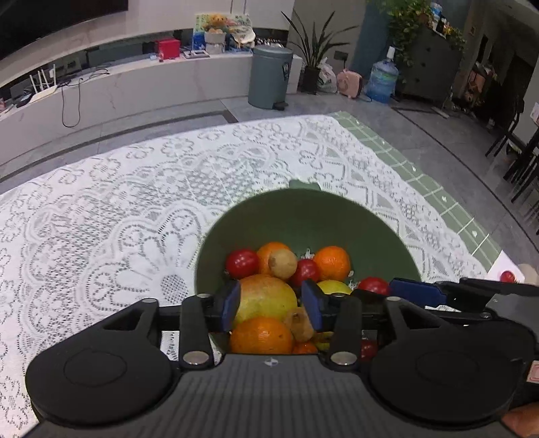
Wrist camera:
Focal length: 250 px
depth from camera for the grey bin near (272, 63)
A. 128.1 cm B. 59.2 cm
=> A
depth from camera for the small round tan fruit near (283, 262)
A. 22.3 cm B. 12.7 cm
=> A
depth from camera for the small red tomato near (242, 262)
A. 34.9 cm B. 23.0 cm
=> B
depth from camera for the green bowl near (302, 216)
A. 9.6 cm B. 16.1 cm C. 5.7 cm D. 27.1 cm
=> D
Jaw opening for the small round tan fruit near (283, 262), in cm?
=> 2.6 cm
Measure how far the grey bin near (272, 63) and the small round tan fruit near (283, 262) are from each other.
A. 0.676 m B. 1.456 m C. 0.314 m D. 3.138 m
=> B
